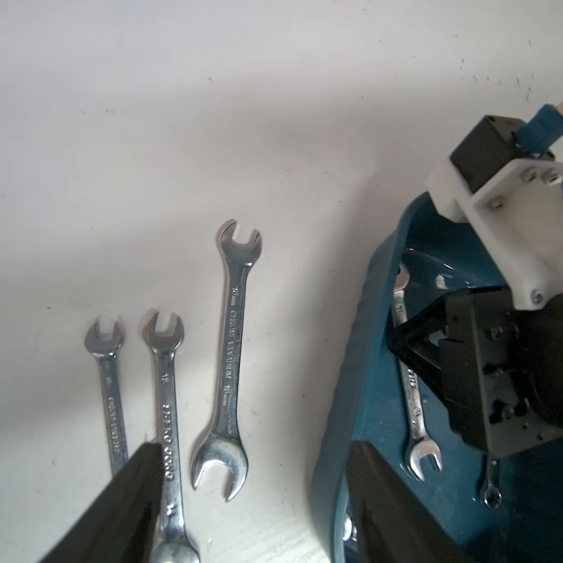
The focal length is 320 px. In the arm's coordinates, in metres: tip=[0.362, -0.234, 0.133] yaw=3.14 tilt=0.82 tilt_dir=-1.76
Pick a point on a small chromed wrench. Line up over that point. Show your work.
Small chromed wrench: at (220, 448)
Spot straight below the gripper: (223, 421)
Offset right in the image ~ -0.002 m
Offset up in the image ~ -0.015 m
Image right, in the arm's axes = (cos(yaw), sin(yaw)) = (cos(3.14), sin(3.14)) = (-1.000, 0.002)
Image up, in the arm's axes = (-sin(yaw), cos(yaw)) = (-0.002, -1.000)
Move = offset right * image right + offset up * image up = -0.002 * (-1.000, 0.002) + (-0.015) * (-0.002, -1.000) = (0.002, 0.015) m
Target = tip + move = (0.362, -0.234) + (0.002, 0.015) = (0.364, -0.219) m
Length of the move = sqrt(0.002**2 + 0.015**2) = 0.015 m
Lined up to begin with (within 0.02 m)? 0.015 < 0.02, so yes
